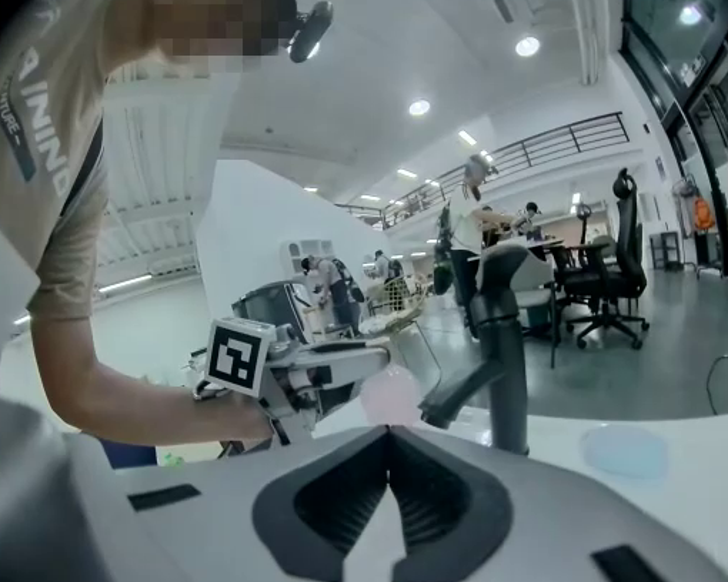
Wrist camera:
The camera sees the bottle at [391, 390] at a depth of 0.21 m.
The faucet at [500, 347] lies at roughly 0.16 m from the camera.
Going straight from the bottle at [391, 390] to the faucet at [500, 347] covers 0.12 m.
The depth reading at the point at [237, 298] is 2.64 m.
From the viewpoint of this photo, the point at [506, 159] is 4.45 m away.
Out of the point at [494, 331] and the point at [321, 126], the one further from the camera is the point at [321, 126].
